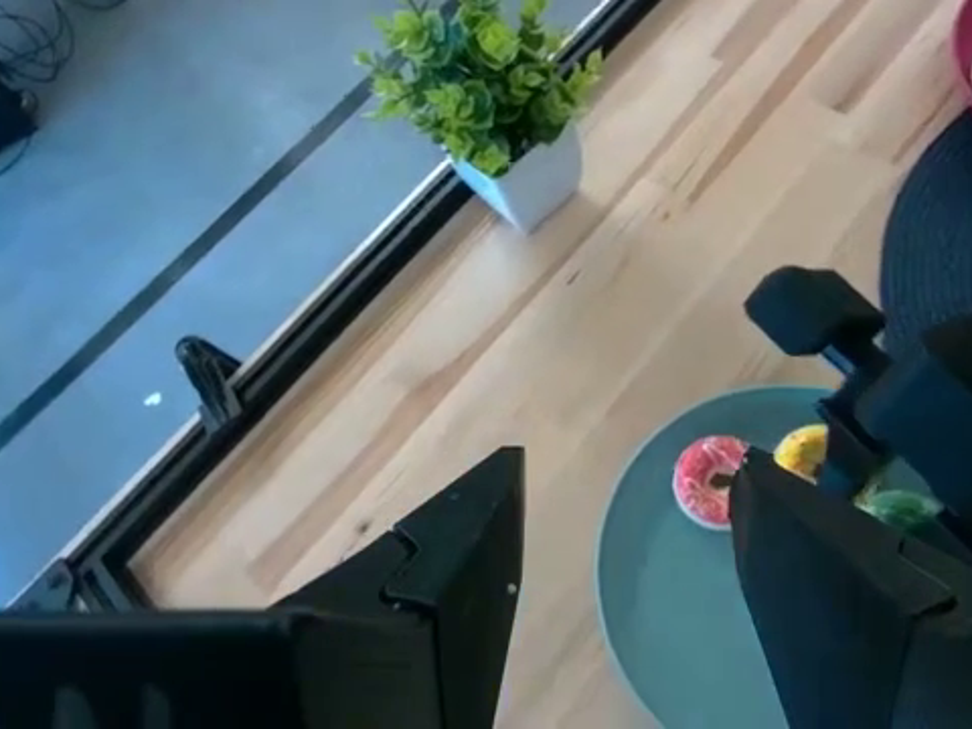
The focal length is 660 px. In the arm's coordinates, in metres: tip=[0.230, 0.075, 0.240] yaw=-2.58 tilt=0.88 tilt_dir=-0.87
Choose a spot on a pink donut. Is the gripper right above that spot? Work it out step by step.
Pink donut: at (709, 458)
Where the gripper would land: (688, 653)
Error right in the picture ≈ 0.020 m
Error up in the picture ≈ 0.092 m
Picture right, in the arm's axes = (cos(yaw), sin(yaw)) = (cos(-2.58), sin(-2.58)) = (-0.846, -0.533)
Picture up, in the arm's axes = (-sin(yaw), cos(yaw)) = (0.533, -0.846)
Move = error right × picture right + error up × picture up = 0.020 × (-0.846, -0.533) + 0.092 × (0.533, -0.846) = (0.032, -0.088) m
Goal = tip + move = (0.230, 0.075) + (0.032, -0.088) = (0.262, -0.013) m
Length of the move = √(0.032² + (-0.088)²) = 0.094 m
Lined up (within 0.02 m)? 0.094 ≥ 0.02, so no
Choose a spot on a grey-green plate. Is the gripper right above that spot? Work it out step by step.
Grey-green plate: at (675, 614)
Where the gripper would land: (688, 653)
Error right in the picture ≈ -0.005 m
Error up in the picture ≈ 0.018 m
Picture right, in the arm's axes = (cos(yaw), sin(yaw)) = (cos(-2.58), sin(-2.58)) = (-0.846, -0.533)
Picture up, in the arm's axes = (-sin(yaw), cos(yaw)) = (0.533, -0.846)
Move = error right × picture right + error up × picture up = -0.005 × (-0.846, -0.533) + 0.018 × (0.533, -0.846) = (0.014, -0.013) m
Goal = tip + move = (0.230, 0.075) + (0.014, -0.013) = (0.244, 0.062) m
Length of the move = √(0.014² + (-0.013)²) = 0.019 m
Lined up (within 0.02 m)? 0.019 < 0.02, so yes
